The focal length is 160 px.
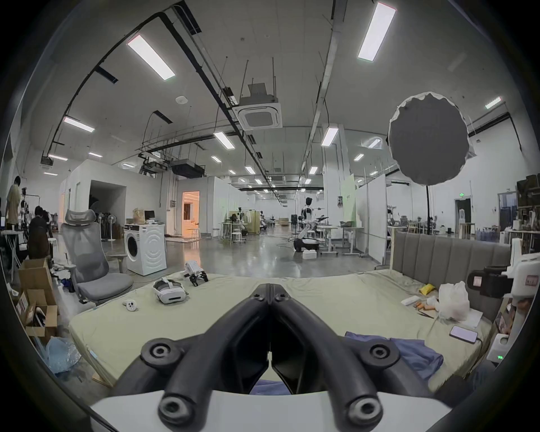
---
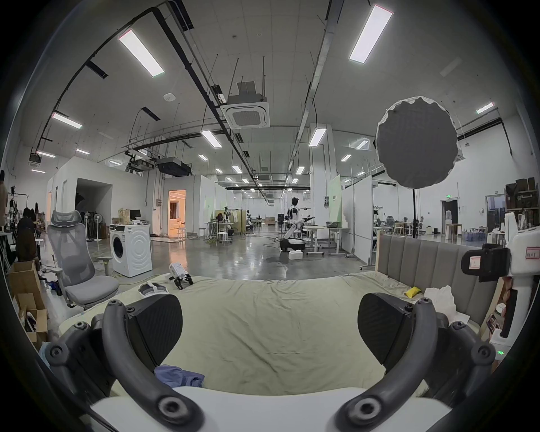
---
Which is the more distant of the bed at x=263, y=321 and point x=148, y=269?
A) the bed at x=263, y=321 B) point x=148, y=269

B) point x=148, y=269

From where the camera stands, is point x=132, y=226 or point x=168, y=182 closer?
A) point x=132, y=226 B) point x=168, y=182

A) point x=132, y=226

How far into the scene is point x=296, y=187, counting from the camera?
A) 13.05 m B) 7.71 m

B) 7.71 m

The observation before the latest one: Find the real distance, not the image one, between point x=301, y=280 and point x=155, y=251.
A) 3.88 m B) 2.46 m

B) 2.46 m

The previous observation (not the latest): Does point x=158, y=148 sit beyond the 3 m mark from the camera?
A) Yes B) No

A) Yes

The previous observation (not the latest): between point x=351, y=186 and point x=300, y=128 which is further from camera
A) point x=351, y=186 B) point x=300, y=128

B) point x=300, y=128

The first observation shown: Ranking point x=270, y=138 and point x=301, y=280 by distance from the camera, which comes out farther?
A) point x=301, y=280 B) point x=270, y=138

B) point x=270, y=138

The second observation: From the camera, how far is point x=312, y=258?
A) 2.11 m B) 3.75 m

B) 3.75 m

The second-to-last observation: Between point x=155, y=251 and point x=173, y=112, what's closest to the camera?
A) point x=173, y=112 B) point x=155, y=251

B) point x=155, y=251

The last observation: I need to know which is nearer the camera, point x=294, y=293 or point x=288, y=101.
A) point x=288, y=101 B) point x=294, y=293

B) point x=294, y=293

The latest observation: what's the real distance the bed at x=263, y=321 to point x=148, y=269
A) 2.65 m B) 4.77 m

A) 2.65 m

